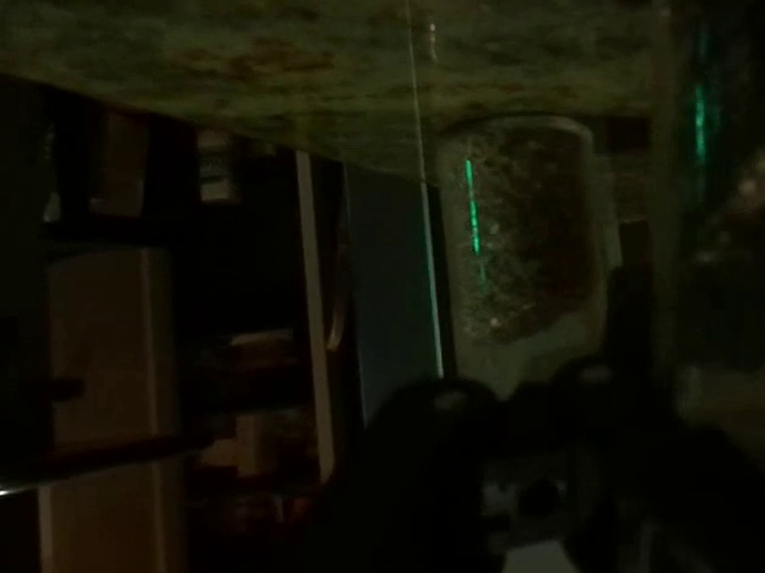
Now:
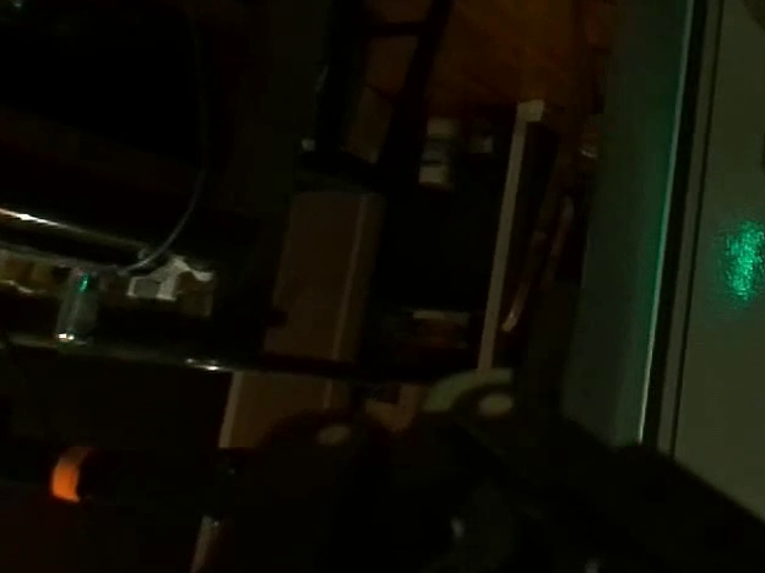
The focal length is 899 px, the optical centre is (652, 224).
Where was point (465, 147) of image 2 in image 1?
[245, 154]
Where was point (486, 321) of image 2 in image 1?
[311, 339]
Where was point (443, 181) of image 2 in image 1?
[229, 196]
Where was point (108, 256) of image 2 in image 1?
out of view
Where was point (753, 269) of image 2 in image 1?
hidden
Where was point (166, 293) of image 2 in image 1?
out of view
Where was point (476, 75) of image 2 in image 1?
hidden
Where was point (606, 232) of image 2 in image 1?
[379, 345]
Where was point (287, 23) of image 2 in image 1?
out of view
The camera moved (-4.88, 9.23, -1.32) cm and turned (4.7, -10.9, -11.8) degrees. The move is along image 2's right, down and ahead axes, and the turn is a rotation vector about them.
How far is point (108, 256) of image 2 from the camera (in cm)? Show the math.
In image 1: out of view, so can't triangulate
Depth ≈ 135.2 cm
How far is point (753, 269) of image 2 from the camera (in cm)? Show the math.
In image 1: hidden, so can't triangulate
Depth ≈ 55.6 cm
